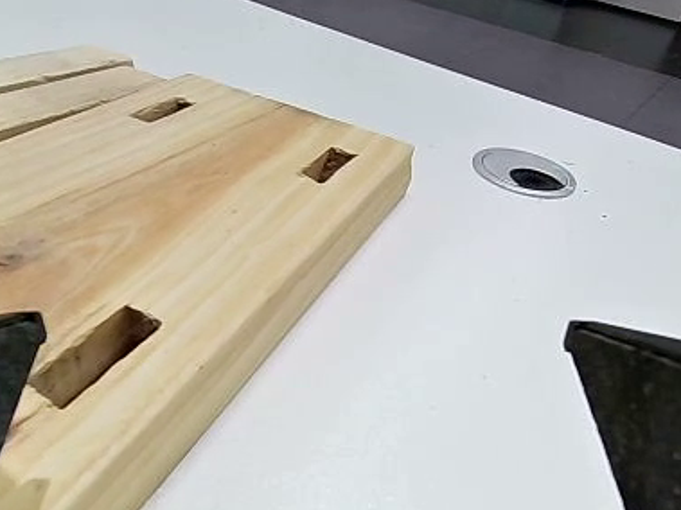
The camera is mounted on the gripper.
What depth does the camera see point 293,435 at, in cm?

Point 293,435 sits about 15.2 cm away.

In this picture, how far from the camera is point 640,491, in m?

0.076 m.

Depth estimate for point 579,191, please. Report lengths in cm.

Approximately 31.6 cm.

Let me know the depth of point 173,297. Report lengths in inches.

The camera is 6.0 in from point 173,297.

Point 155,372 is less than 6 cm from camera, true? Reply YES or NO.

NO

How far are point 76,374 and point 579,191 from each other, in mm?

roughly 278 mm

